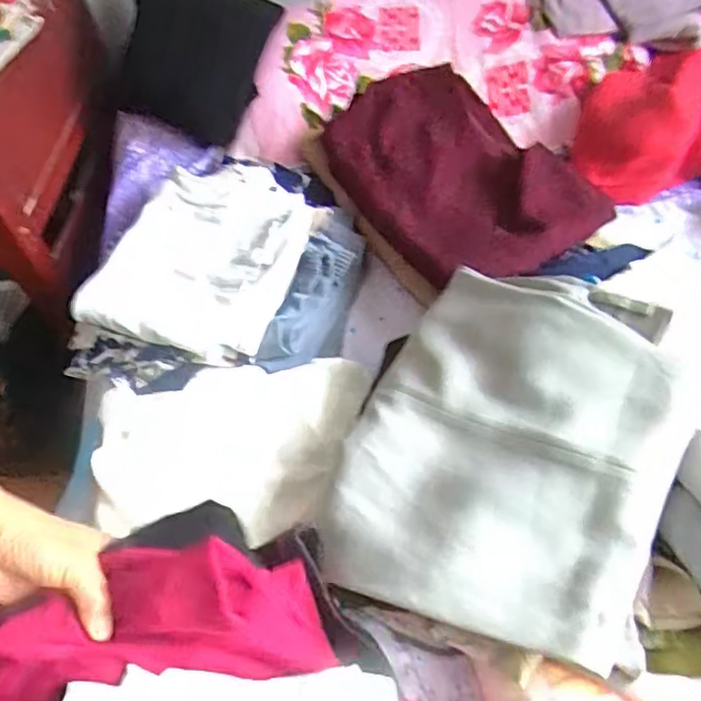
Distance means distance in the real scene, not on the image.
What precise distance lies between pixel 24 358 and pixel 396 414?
0.713 metres

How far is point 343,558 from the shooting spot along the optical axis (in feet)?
1.644

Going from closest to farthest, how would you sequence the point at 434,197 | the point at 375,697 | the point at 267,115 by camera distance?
the point at 375,697
the point at 434,197
the point at 267,115

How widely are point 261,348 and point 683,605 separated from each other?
1.479ft

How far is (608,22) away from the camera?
3.354ft

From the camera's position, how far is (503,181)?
76.9 cm

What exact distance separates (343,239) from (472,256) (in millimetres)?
170

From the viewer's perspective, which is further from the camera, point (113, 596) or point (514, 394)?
point (514, 394)

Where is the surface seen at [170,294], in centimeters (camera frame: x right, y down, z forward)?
(-21.0, -6.5, 72.1)

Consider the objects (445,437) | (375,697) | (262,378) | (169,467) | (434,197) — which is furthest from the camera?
(434,197)

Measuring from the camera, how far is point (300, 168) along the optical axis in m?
0.875

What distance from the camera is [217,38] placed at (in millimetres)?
953

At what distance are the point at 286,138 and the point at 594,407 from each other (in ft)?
2.057

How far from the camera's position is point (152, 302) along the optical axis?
71.0 cm

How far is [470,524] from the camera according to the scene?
1.602 ft

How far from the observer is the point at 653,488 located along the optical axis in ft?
1.569

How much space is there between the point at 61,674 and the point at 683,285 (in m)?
0.638

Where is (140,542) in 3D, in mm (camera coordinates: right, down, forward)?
(-155, 142, 455)

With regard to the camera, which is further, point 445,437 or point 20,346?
point 20,346

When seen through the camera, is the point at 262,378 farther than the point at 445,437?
Yes

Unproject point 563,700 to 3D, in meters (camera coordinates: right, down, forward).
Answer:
(0.150, 0.246, 0.434)

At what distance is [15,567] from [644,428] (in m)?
0.484

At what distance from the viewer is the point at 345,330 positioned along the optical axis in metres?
0.732
